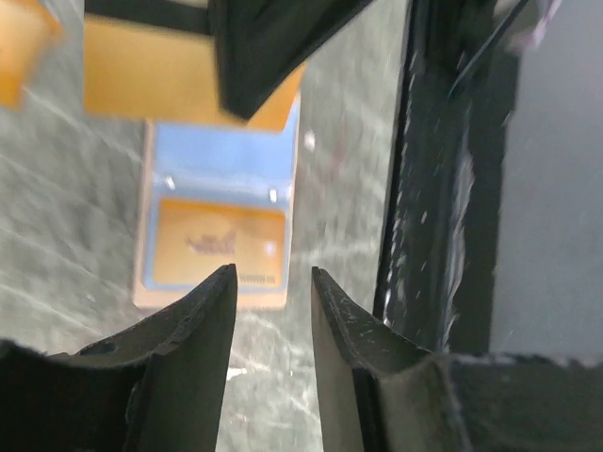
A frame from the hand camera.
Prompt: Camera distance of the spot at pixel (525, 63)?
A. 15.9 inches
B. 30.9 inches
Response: A.

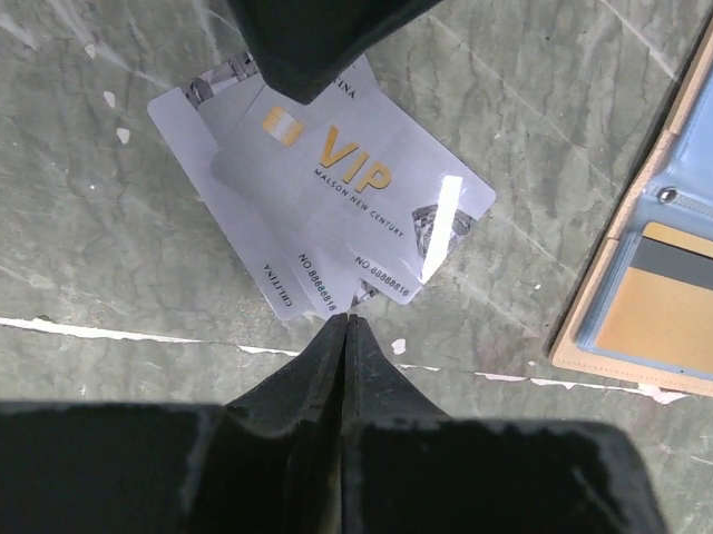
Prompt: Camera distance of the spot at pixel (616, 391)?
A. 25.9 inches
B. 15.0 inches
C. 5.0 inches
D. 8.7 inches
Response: D.

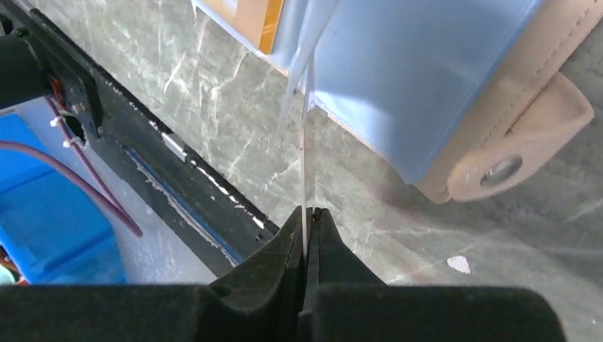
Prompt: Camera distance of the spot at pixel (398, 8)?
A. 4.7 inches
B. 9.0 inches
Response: A.

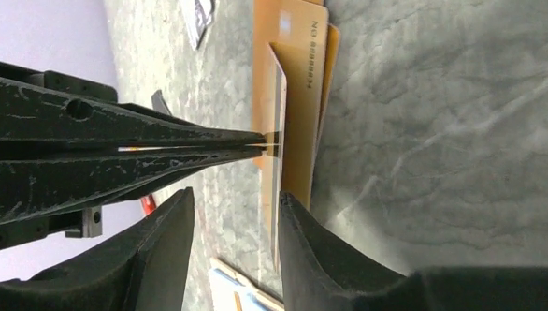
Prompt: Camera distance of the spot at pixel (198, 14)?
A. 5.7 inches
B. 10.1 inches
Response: B.

